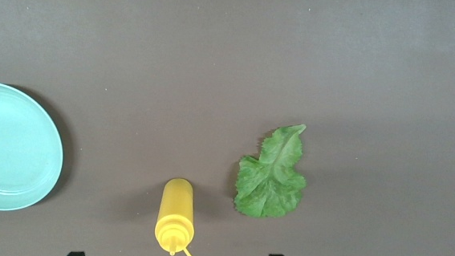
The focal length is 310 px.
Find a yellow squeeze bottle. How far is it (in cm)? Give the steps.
Position in the image: (174, 226)
Edges: (156, 237), (193, 228)
Span in pixels = sqrt((193 - 156)**2 + (237 - 228)**2) = 38 px
True span ~ 4.5 cm
Distance from the camera = focal length * true span / span in pixels = 310 * 4.5 / 38 = 36.7 cm
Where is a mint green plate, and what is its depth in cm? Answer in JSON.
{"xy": [1, 140], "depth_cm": 47.3}
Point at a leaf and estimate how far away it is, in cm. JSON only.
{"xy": [270, 186], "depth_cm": 50.3}
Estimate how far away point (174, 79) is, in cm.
46.2
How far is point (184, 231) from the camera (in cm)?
36.8
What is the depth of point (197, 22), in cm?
44.2
